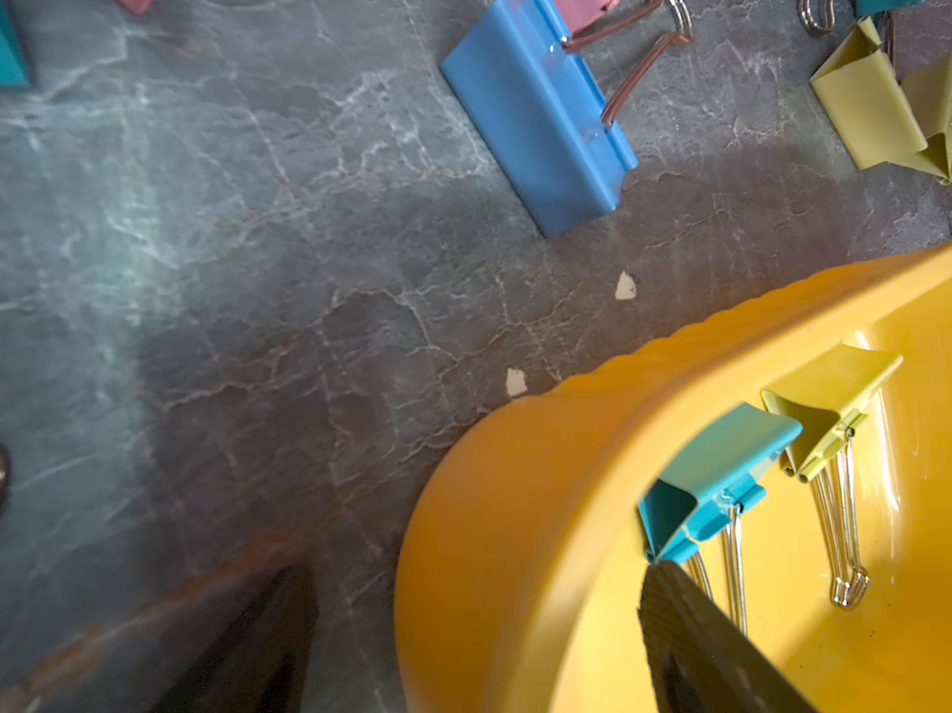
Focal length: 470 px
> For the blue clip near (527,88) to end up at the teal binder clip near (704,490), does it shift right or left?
right
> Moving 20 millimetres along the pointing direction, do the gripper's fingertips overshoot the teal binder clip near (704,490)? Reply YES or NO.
NO
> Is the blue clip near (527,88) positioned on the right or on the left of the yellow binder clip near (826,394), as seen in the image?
left
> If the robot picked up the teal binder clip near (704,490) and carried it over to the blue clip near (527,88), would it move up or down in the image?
up
